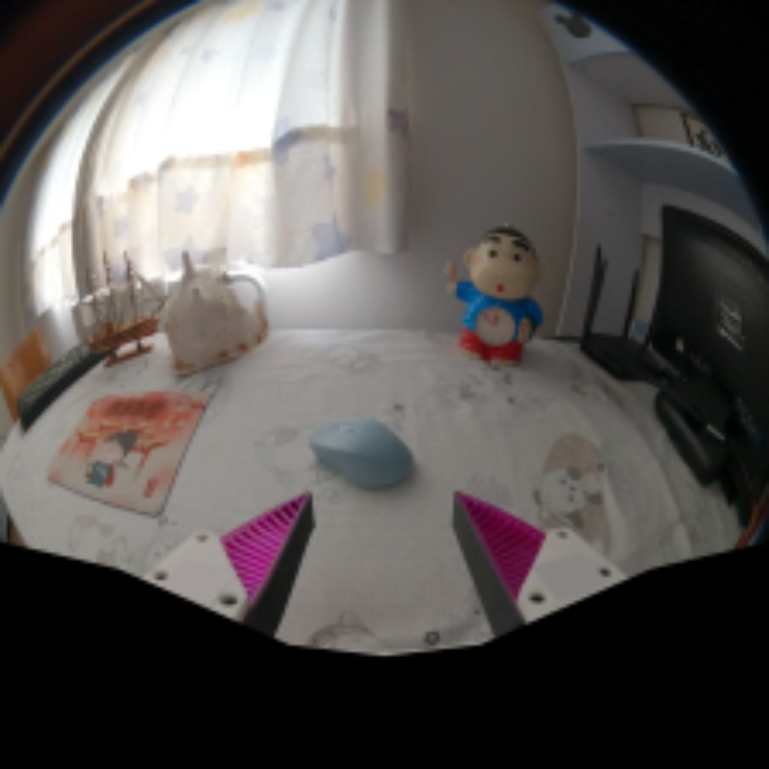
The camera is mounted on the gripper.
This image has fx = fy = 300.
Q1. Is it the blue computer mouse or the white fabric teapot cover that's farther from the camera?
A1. the white fabric teapot cover

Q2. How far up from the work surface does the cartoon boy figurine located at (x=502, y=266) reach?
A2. 0.201 m

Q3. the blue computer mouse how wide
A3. 0.060 m

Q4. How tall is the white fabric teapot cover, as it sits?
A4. 0.136 m

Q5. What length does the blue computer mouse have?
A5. 0.085 m

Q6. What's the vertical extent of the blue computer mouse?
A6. 0.038 m

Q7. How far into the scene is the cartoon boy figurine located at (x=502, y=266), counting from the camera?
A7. 0.376 m

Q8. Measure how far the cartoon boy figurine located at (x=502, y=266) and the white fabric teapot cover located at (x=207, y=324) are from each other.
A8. 0.443 m

